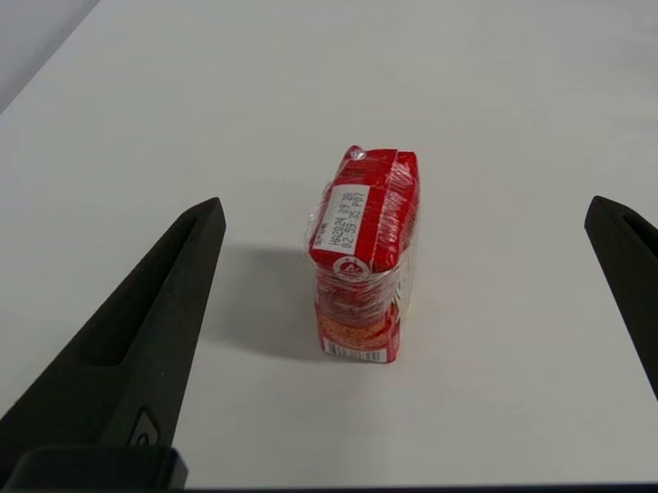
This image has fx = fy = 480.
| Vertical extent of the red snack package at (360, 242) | 0.086 meters |
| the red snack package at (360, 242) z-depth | 0.146 meters |
